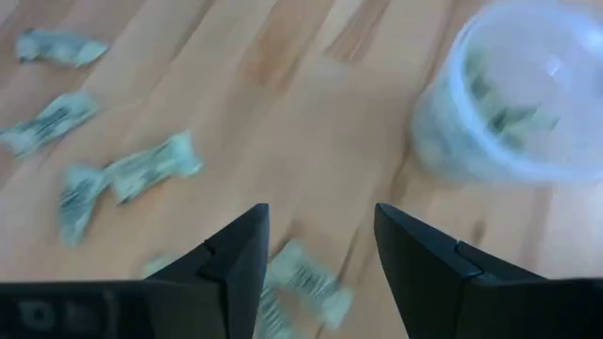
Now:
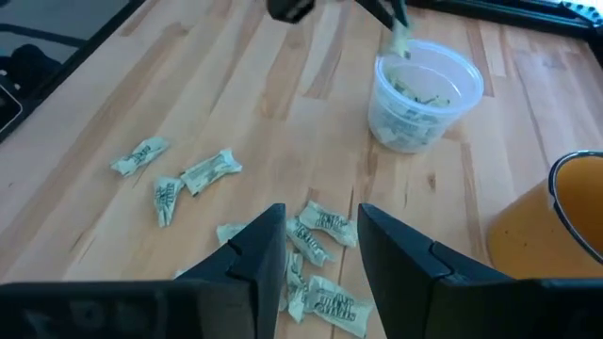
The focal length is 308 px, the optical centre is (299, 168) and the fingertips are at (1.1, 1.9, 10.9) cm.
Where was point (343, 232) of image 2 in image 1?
[324, 307]
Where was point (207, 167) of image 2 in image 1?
[148, 160]
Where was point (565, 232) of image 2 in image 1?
out of view
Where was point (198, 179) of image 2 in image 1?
[130, 178]
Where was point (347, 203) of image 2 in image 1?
[343, 254]
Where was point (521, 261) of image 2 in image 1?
out of view
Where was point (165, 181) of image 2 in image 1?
[80, 174]
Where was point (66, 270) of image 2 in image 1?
out of view
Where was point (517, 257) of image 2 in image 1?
out of view
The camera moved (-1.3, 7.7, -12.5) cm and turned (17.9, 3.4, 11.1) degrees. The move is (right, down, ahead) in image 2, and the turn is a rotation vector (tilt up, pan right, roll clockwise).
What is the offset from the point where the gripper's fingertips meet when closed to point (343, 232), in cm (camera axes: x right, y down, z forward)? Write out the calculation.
Same point in image 1: (324, 307)
Lens distortion: small
With the camera's turn undone = (324, 307) rotated by (-17.9, -3.4, -11.1) degrees = (352, 437)
Parallax in y = 437 - 232 = 205 px
Pixels from centre = 437 - 168 = 269 px
Depth = (focal length * move down - pixels from centre * move ahead) / parallax = (308 * 7.7 - 269 * (-12.5)) / 205 = (2371.6 - (-3362.5)) / 205 = 5734.1 / 205 = 28.0 cm
Right of the camera = (x - centre x) * depth / focal length = (343 - 299) * 28.0 / 308 = 4.0 cm
Down from the camera = (y - centre y) * depth / focal length = (232 - 168) * 28.0 / 308 = 5.8 cm
From the fingertips = (right, down, depth) - fingertips = (4.0, 5.8, 28.0) - (1.1, 1.9, 10.9) = (2.9, 3.9, 17.1) cm
If I closed now, would that point be between the fingertips? no
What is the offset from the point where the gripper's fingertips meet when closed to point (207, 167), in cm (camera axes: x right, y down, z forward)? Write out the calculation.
Same point in image 1: (148, 160)
Lens distortion: small
With the camera's turn undone = (148, 160) rotated by (-17.9, -3.4, -11.1) degrees = (126, 294)
Parallax in y = 294 - 167 = 127 px
Pixels from centre = 294 - 168 = 126 px
Depth = (focal length * move down - pixels from centre * move ahead) / parallax = (308 * 7.7 - 126 * (-12.5)) / 127 = (2371.6 - (-1575)) / 127 = 3946.6 / 127 = 31.1 cm
Right of the camera = (x - centre x) * depth / focal length = (207 - 299) * 31.1 / 308 = -9.3 cm
Down from the camera = (y - centre y) * depth / focal length = (167 - 168) * 31.1 / 308 = -0.1 cm
From the fingertips = (right, down, depth) - fingertips = (-9.3, -0.1, 31.1) - (1.1, 1.9, 10.9) = (-10.4, -2.0, 20.2) cm
If I closed now, would that point be between the fingertips? no
